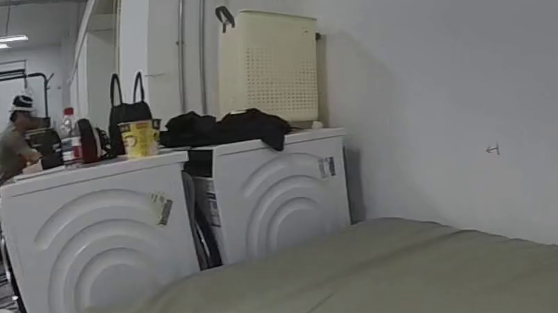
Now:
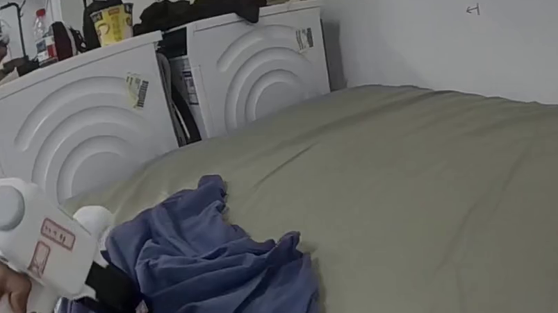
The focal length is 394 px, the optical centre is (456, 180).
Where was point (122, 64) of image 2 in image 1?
[147, 181]
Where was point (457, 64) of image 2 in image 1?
[477, 202]
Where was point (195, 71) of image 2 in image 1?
[219, 195]
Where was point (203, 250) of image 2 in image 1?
out of view
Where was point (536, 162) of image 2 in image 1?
out of view
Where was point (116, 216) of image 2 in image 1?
out of view
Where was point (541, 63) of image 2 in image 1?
out of view
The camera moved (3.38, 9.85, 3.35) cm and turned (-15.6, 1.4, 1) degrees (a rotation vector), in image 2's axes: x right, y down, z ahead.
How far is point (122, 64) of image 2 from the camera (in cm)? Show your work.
Match in image 1: (147, 181)
Lens distortion: too large to triangulate
Estimated depth ≈ 78.0 cm
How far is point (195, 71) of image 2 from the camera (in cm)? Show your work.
Match in image 1: (219, 195)
Lens distortion: too large to triangulate
Estimated depth ≈ 98.4 cm
